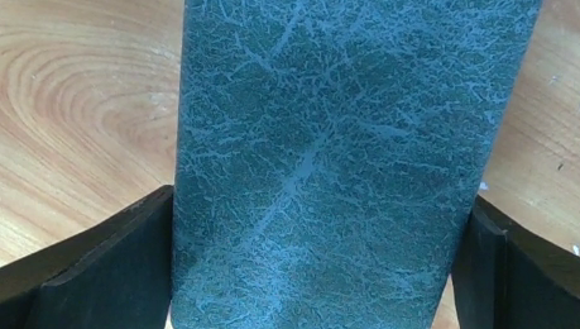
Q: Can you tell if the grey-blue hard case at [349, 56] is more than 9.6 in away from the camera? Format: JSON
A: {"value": false}
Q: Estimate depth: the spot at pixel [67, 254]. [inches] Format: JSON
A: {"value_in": 3.9}
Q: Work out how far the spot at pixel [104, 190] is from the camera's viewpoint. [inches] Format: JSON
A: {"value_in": 6.8}
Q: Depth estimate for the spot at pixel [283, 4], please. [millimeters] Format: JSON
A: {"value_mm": 99}
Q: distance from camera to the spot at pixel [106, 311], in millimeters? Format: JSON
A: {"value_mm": 102}
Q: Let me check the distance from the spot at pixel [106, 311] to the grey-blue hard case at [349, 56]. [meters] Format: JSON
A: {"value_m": 0.064}
